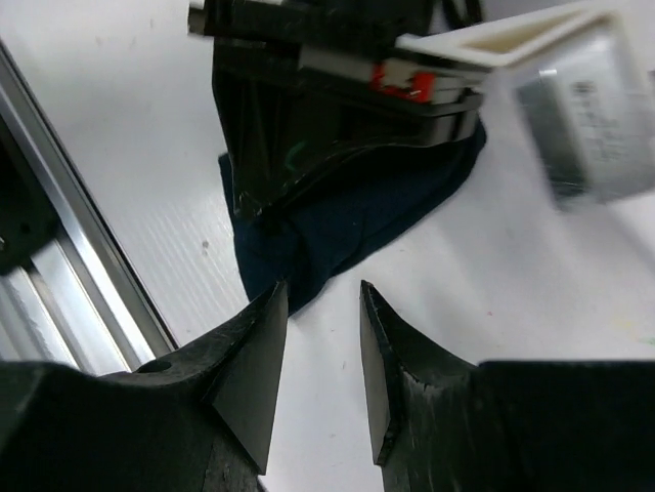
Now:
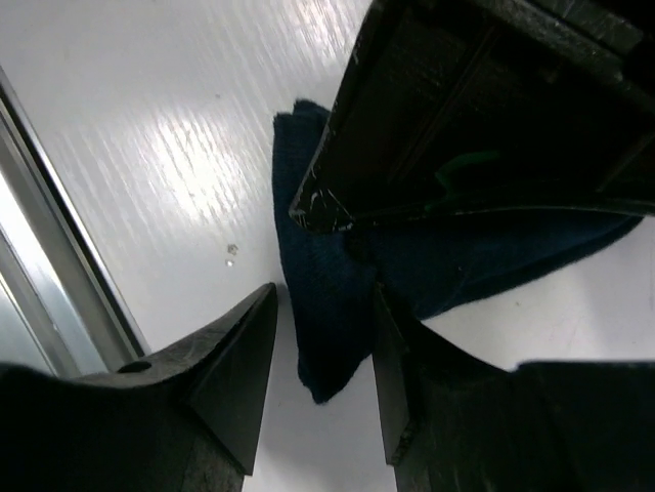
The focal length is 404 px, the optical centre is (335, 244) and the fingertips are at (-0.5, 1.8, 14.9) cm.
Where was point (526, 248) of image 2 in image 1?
[396, 198]
